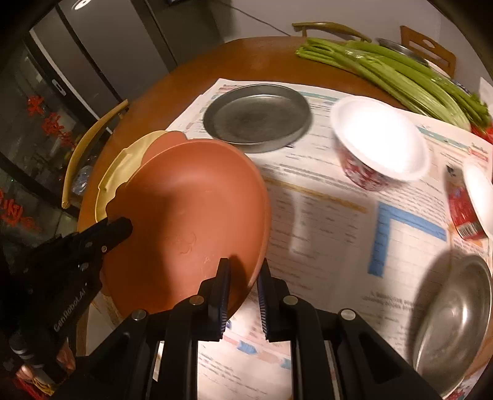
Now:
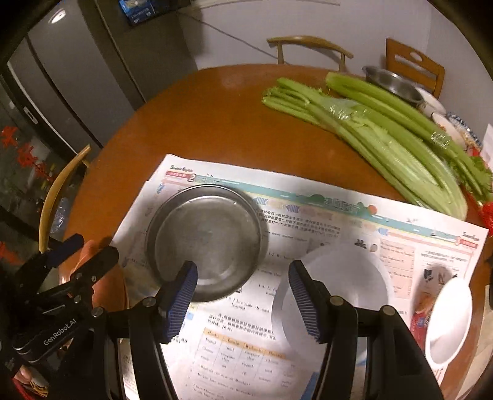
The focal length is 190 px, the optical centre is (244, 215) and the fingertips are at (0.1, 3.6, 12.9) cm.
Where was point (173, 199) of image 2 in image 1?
[230, 94]
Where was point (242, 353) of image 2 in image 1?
[299, 197]
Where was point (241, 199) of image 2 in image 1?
[289, 91]
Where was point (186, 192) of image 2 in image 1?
[242, 89]
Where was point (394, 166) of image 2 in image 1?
[403, 87]
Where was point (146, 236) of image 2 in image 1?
[201, 121]
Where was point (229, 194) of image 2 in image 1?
[279, 90]
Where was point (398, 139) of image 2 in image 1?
[404, 73]
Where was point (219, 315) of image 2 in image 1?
[274, 163]
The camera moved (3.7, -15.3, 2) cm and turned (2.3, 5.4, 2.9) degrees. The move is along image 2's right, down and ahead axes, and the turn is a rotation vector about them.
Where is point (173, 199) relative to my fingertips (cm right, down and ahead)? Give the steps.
Same point in image 1: (230, 94)
Lens distortion: too large to triangulate
Depth ≈ 22.8 cm
Right of the camera ≈ -9.0 cm
Down from the camera ≈ -1.9 cm
From the fingertips = (right, down, depth) - fingertips = (-9.0, -1.9, 22.8) - (0.1, 3.6, 12.9) = (-9.1, -5.5, 9.9) cm
If I closed now, would that point be between the fingertips? no
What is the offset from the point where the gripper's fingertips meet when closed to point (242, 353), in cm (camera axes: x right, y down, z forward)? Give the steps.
Same point in image 1: (299, 197)
Lens distortion: too large to triangulate
Depth ≈ 15.7 cm
Right of the camera ≈ -0.2 cm
Down from the camera ≈ 14.2 cm
From the fingertips = (right, down, depth) - fingertips = (-0.2, 14.2, 15.7) - (0.1, 3.6, 12.9) = (-0.3, 10.6, 2.8) cm
If I closed now, would that point be between the fingertips? no
